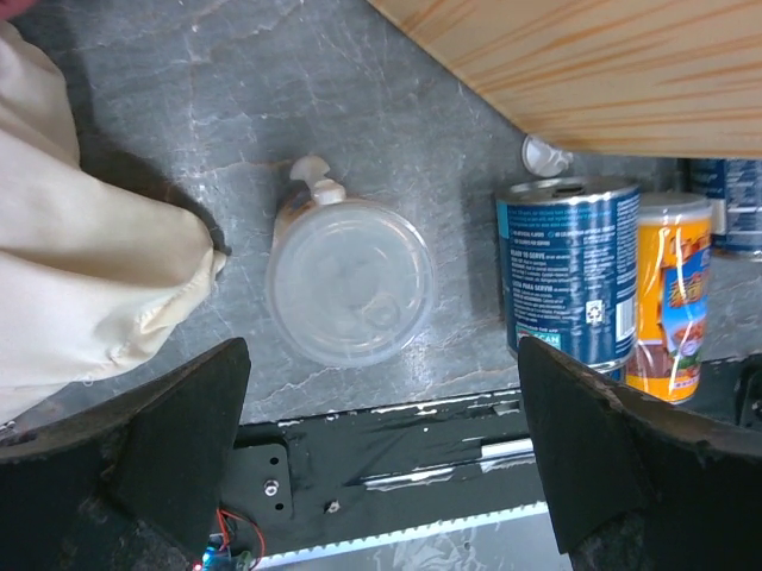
Relative to the orange can seen at (673, 219), does the gripper go away from or toward it when sliding slightly left in the camera's view? away from
Would the orange can seen at (673, 219) be on the right or left hand side of a person facing the camera head-on? left
